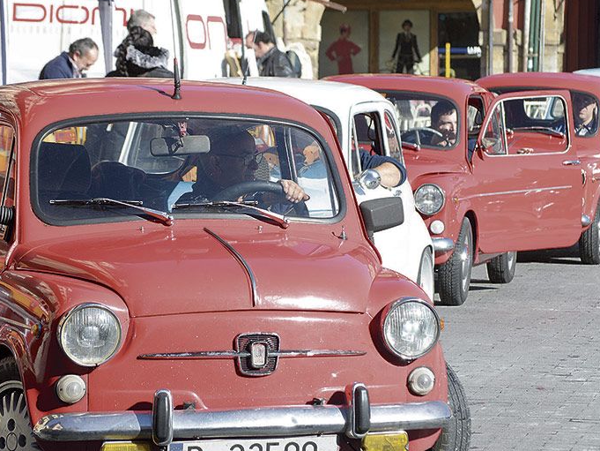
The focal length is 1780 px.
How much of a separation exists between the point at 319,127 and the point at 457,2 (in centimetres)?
3512

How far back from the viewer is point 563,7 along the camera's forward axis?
39185 mm

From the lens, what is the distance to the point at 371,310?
6.13 m

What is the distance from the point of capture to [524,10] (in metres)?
37.4

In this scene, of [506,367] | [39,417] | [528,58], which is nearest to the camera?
[39,417]

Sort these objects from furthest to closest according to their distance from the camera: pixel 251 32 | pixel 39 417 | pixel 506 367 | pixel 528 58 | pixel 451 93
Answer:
pixel 528 58 → pixel 251 32 → pixel 451 93 → pixel 506 367 → pixel 39 417

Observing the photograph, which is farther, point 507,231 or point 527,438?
point 507,231

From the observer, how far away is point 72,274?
6.14 m

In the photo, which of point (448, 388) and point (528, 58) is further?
point (528, 58)

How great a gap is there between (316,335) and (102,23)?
1103 cm

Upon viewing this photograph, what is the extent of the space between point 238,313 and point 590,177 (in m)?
9.47

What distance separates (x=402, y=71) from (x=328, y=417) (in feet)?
118

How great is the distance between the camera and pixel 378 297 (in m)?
6.17

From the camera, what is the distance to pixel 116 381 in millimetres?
5829

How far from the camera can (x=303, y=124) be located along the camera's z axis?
7113 mm

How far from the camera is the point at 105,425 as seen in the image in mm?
5684

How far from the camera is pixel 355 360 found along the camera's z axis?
6.05 metres

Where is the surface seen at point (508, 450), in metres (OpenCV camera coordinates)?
(0.90, 0.97, 7.63)

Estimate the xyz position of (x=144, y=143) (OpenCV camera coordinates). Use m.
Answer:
(-0.59, -0.31, 6.78)

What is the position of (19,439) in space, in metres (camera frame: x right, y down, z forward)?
(-0.96, 0.73, 6.06)

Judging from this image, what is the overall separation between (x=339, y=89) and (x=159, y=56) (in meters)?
3.67

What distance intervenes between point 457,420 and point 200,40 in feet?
44.6

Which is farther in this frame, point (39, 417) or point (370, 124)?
point (370, 124)
